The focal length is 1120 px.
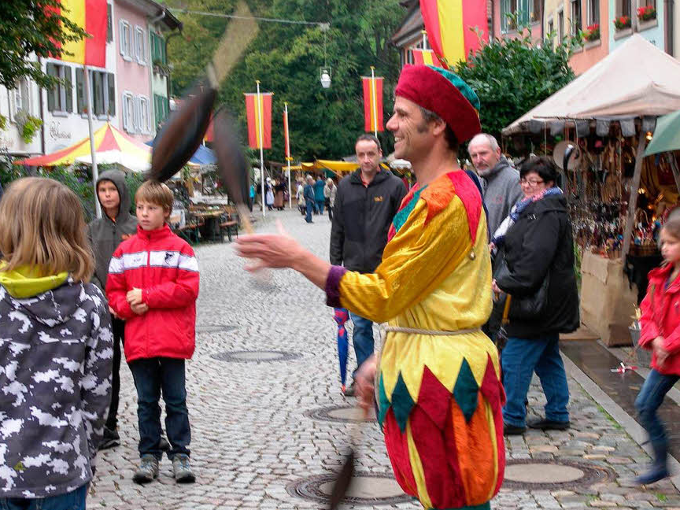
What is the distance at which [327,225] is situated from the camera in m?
40.6

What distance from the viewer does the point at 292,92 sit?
65.5 ft

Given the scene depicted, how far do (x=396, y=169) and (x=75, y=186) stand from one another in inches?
268

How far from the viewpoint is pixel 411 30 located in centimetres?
6156

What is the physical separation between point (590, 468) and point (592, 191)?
8.72 m

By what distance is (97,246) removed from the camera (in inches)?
270

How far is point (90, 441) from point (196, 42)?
1396mm

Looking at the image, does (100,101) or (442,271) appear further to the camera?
(100,101)

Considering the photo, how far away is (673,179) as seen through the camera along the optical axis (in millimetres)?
13133

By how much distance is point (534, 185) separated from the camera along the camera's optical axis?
7.26m

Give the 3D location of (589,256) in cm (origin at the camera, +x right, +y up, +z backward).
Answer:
(264, -2, -1181)

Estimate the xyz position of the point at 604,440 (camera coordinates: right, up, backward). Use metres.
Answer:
(1.68, -1.18, -7.08)

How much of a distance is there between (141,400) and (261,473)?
81cm

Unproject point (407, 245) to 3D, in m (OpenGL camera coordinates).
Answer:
(0.20, 0.03, -3.32)

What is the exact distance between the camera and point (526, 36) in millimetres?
17383

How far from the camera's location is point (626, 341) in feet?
35.9

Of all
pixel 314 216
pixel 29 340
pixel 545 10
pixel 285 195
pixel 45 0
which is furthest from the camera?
pixel 285 195

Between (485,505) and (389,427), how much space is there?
39cm

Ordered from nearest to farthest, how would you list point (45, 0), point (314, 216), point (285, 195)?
point (45, 0) → point (314, 216) → point (285, 195)

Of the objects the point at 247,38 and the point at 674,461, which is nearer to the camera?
the point at 247,38

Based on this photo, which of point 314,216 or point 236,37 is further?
point 314,216

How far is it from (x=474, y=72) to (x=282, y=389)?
8.70m

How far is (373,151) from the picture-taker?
854cm
